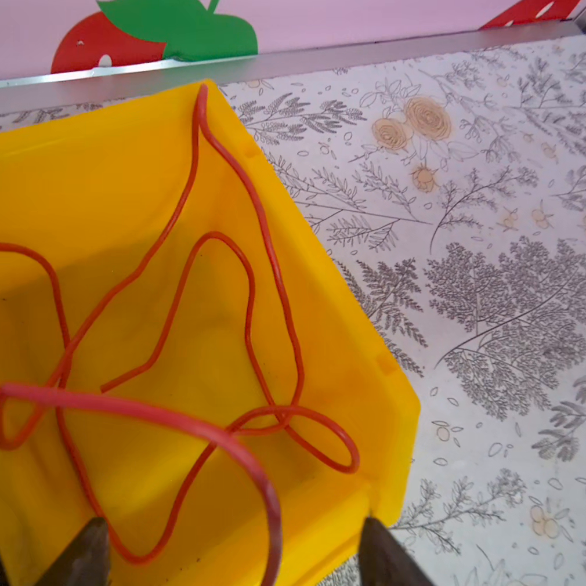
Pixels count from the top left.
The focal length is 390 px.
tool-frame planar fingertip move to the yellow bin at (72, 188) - 2.4 inches to the left and 2.4 inches up
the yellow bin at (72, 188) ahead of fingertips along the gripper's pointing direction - 3.6 inches
